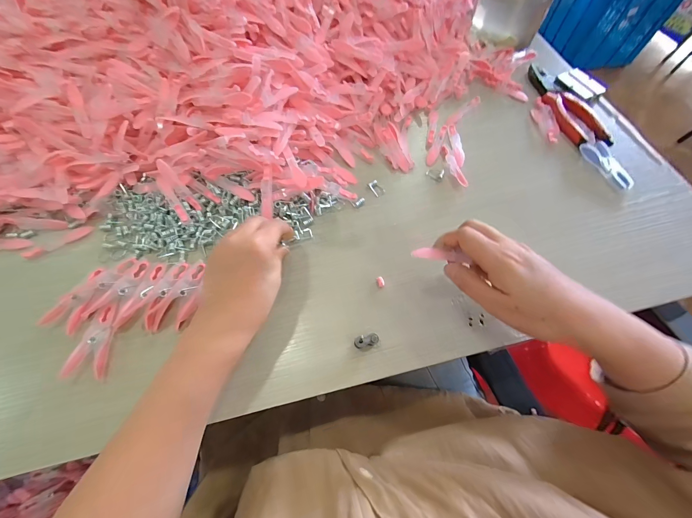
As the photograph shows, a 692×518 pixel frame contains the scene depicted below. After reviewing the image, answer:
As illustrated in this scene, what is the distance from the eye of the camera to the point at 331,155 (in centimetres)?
41.4

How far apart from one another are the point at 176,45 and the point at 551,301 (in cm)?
53.6

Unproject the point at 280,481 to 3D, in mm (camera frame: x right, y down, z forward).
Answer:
(-54, 184, 242)

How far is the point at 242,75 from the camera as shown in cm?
39.6

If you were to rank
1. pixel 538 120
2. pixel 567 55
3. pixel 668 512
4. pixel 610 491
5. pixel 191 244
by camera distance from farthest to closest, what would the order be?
1. pixel 567 55
2. pixel 538 120
3. pixel 191 244
4. pixel 610 491
5. pixel 668 512

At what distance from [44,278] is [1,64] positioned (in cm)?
31.0

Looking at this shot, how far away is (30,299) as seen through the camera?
45.1 centimetres

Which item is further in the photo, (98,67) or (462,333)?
(98,67)

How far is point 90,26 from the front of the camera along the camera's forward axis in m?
0.44

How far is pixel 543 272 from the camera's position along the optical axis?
0.747 ft

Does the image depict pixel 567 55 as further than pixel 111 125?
Yes

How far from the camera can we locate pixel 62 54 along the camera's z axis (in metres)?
0.44

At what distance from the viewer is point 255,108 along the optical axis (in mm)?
384

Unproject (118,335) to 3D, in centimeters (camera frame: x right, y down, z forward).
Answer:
(-24.5, 8.2, 31.7)

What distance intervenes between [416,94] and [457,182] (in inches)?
6.71

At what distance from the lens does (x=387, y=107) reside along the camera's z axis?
450mm

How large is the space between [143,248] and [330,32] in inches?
16.68

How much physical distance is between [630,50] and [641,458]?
247.2cm

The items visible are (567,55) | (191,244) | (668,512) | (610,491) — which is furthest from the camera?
(567,55)

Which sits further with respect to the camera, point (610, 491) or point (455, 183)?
point (455, 183)

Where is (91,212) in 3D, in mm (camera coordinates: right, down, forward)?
(-324, -59, 373)

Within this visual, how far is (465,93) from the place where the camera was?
47.1 cm

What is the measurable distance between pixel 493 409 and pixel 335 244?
27.5cm
